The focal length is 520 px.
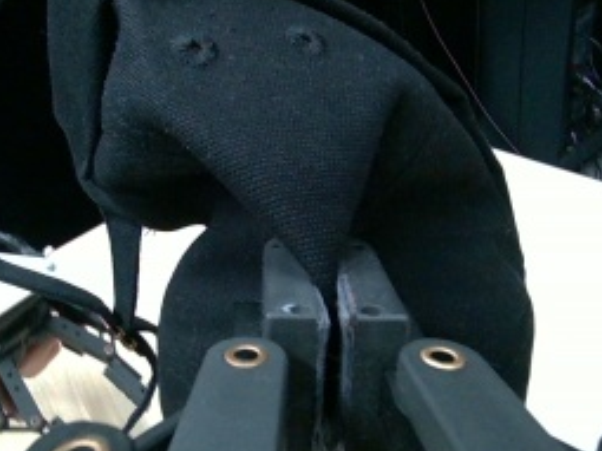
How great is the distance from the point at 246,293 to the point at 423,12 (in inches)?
63.54

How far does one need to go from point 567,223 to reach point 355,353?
0.479m

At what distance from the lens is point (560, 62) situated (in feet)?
4.529

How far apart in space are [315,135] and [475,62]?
1.613 m

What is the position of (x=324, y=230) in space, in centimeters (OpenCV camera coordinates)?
(0.4, 0.1, 8.8)

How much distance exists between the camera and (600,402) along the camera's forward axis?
1.149 ft

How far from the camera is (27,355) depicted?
341mm

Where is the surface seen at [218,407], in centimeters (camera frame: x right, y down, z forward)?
(-1.0, 2.1, 5.9)

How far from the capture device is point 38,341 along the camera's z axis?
1.119ft

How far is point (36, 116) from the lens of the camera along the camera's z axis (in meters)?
1.102

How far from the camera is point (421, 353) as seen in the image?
72mm

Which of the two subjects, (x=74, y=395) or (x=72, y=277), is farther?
(x=72, y=277)

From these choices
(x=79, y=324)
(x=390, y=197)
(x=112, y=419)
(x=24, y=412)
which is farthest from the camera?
(x=112, y=419)

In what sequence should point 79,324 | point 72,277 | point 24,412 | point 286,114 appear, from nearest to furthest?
point 286,114 → point 24,412 → point 79,324 → point 72,277

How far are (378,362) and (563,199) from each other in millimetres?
510

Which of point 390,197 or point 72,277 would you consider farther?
point 72,277

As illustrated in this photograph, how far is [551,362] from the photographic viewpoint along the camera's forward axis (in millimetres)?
380

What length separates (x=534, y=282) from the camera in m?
0.443

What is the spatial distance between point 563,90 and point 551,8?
216mm

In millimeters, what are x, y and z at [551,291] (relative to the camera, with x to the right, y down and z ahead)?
(202, 54, 432)

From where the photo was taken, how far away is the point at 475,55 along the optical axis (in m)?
1.537

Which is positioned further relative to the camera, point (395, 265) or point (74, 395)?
point (74, 395)

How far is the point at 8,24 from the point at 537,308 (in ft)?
3.510
